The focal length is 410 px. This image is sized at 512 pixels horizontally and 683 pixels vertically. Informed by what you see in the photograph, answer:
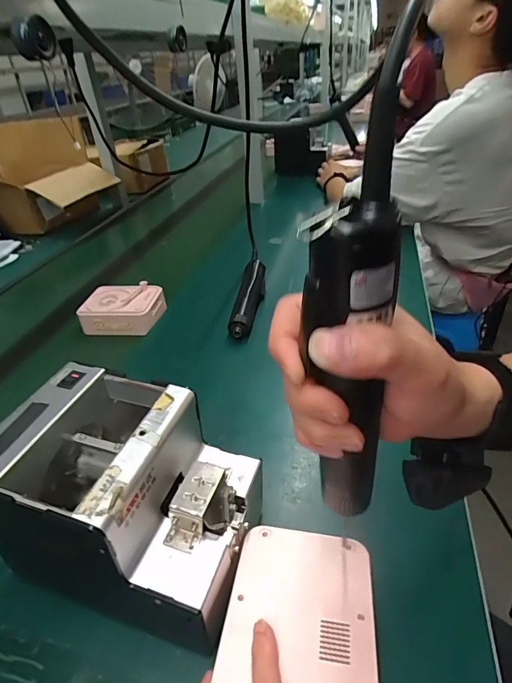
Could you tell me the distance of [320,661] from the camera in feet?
0.824

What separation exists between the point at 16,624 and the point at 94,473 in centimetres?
13.9

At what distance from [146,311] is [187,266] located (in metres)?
0.510

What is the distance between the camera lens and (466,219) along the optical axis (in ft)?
2.997

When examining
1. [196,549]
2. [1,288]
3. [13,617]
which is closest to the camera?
[196,549]

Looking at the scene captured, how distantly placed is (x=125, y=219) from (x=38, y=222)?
9.08 inches

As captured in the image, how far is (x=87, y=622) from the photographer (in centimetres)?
32.2

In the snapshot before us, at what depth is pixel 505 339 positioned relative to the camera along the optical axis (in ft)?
6.898

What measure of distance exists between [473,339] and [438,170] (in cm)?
55.1

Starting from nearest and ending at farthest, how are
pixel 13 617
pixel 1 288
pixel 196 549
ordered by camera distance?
pixel 196 549 < pixel 13 617 < pixel 1 288

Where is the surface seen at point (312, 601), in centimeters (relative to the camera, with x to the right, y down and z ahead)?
(3.9, 18.1, 28.3)

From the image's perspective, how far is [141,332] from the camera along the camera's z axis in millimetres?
671

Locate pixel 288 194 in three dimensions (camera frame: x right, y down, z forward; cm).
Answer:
(9.6, -43.9, 121.2)

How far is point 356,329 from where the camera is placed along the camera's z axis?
174 mm

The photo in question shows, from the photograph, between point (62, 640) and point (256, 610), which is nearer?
point (256, 610)

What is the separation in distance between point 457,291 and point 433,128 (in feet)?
1.484

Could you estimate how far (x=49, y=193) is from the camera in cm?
101.5

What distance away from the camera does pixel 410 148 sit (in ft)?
2.711

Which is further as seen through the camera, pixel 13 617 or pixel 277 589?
pixel 13 617

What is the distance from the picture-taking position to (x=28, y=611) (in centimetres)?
33.0

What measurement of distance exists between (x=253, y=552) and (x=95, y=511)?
137 millimetres

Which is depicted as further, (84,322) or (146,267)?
(146,267)

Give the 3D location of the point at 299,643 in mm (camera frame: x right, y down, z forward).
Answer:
(28, 194, 260)
